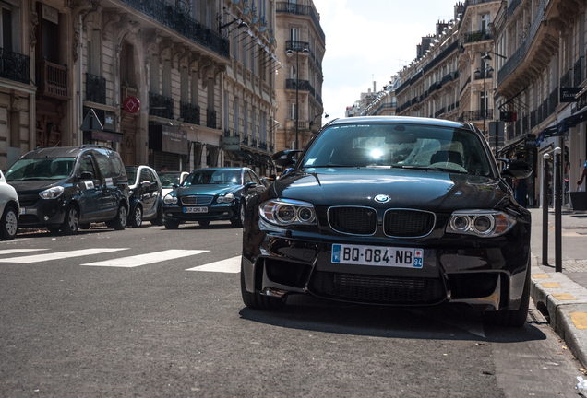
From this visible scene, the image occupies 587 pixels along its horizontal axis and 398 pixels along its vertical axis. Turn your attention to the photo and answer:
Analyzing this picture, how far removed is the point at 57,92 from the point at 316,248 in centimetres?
2047

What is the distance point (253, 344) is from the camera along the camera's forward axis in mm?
4293

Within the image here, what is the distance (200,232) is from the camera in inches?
604

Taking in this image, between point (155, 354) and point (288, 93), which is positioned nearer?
point (155, 354)

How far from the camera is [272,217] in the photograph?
16.4ft

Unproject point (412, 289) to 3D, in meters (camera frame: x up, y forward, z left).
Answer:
(-0.55, 4.79, -0.71)

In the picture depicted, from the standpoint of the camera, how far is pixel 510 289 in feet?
15.8

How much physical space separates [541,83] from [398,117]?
30.8 metres

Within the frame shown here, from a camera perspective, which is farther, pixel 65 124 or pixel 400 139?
pixel 65 124

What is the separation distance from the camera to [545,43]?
31734mm

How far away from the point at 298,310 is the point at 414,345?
119 cm

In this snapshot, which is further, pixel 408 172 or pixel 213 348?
pixel 408 172

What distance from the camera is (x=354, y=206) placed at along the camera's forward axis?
4.81 meters

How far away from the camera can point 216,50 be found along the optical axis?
38125 mm

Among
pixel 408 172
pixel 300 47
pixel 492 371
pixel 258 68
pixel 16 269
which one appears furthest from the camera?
pixel 300 47

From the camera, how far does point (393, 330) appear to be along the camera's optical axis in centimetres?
484

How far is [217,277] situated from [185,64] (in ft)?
96.6

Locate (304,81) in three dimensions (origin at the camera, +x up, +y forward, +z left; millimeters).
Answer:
(11196, 75750, -1010)

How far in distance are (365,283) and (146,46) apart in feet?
90.3

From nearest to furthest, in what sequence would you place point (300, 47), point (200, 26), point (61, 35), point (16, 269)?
point (16, 269) < point (61, 35) < point (200, 26) < point (300, 47)

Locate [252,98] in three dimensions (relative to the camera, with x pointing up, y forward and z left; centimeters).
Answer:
(631, 4969, 256)

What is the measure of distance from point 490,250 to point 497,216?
0.22m

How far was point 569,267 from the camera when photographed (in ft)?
26.0
